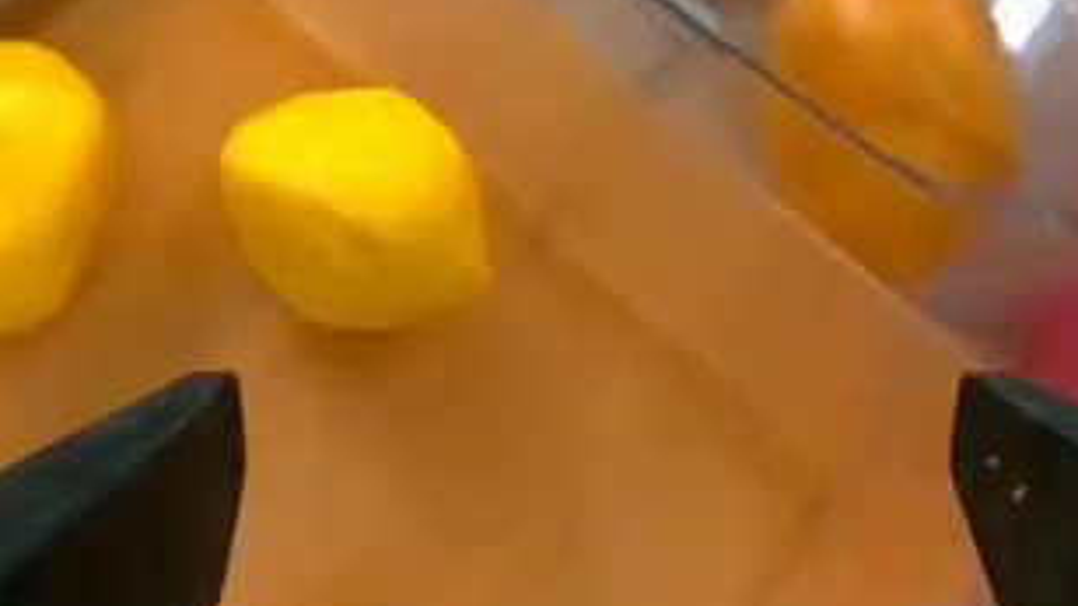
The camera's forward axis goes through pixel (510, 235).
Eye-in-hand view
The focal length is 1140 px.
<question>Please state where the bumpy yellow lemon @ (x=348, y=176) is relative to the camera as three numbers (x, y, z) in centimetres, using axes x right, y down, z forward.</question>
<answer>(-3.4, -1.2, 24.3)</answer>
